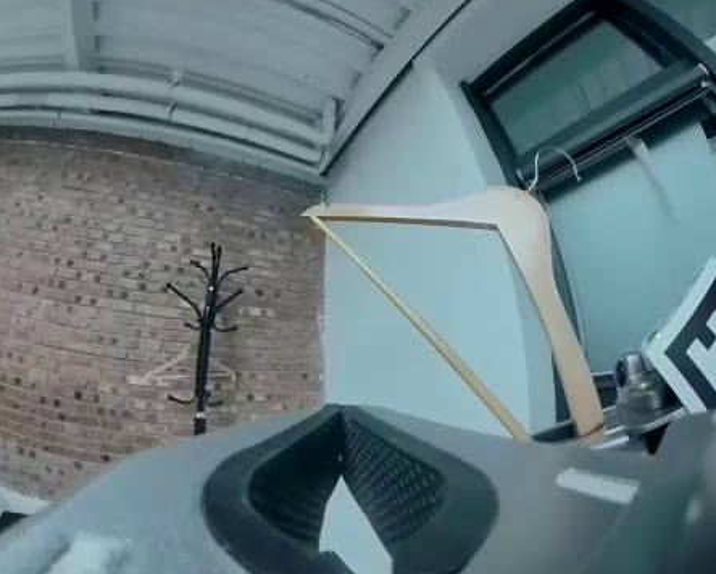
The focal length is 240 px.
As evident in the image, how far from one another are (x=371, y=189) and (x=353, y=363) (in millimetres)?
883

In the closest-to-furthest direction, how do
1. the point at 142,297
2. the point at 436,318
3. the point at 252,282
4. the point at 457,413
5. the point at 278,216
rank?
the point at 457,413 → the point at 436,318 → the point at 142,297 → the point at 252,282 → the point at 278,216

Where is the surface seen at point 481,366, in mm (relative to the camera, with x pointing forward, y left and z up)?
(620, -340, -216)

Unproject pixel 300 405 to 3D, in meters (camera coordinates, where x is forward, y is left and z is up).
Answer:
(1.237, 0.308, -0.657)

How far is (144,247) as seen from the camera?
0.976 metres

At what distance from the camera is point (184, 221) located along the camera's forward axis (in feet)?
3.700

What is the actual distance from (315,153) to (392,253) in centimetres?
89.5

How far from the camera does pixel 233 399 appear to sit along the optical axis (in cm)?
105.2

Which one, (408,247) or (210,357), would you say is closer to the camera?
(408,247)

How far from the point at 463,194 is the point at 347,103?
115.9cm

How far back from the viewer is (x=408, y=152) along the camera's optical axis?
1.004 metres

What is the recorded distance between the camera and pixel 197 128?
111.9cm

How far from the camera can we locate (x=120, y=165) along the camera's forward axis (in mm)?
954

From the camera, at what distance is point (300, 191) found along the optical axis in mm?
1622

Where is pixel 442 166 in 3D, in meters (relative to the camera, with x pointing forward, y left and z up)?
(0.835, -0.317, 0.441)

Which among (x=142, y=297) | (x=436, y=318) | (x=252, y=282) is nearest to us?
(x=436, y=318)

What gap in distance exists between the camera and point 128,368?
809 mm

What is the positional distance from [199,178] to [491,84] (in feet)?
5.745

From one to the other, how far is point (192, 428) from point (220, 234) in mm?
1030

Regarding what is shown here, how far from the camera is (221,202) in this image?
50.39 inches

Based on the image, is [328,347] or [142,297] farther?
[328,347]

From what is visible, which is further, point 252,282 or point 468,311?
point 252,282

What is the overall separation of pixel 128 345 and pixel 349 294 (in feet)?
3.695
